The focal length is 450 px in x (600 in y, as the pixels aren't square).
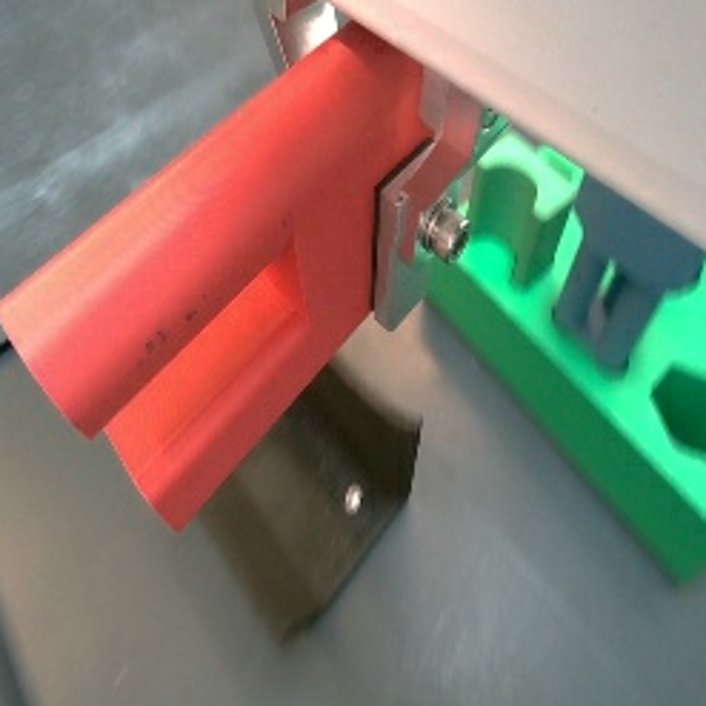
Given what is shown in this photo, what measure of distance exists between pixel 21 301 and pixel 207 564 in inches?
8.96

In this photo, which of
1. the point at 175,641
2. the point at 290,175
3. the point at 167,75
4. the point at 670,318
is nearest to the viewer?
the point at 290,175

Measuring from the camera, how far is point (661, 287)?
0.229 meters

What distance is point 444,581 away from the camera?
273 mm

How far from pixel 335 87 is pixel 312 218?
2.4 cm

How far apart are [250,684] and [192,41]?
1.378 ft

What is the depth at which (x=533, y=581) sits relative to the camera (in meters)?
0.273

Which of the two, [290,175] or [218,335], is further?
[218,335]

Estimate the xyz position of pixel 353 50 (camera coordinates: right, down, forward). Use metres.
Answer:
(0.000, -0.056, 0.109)

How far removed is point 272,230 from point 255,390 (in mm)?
38

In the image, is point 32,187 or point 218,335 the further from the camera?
point 32,187

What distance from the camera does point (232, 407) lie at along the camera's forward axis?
12.0cm

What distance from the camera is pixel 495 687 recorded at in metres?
0.247

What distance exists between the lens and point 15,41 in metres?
0.360

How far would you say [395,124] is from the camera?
0.388 ft

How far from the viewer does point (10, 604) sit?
0.266m

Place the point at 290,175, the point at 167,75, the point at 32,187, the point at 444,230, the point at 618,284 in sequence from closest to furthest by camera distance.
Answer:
the point at 290,175 < the point at 444,230 < the point at 618,284 < the point at 32,187 < the point at 167,75

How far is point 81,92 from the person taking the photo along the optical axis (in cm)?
38.0

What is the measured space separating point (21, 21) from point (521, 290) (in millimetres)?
433

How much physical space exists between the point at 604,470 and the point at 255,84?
1.338 ft

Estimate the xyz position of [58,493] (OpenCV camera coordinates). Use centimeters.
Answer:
(-20.2, 7.2, 29.9)

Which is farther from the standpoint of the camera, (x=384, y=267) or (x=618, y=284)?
(x=618, y=284)

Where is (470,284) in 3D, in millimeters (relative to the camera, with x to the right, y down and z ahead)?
(85, -37, 326)
